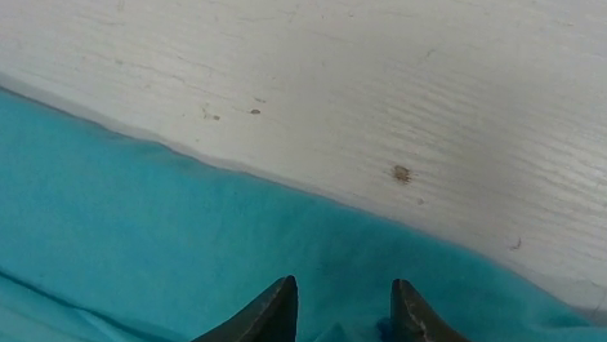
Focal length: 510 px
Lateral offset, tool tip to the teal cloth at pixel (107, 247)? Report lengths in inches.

3.6 in left

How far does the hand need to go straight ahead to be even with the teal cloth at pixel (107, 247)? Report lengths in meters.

about 0.035 m

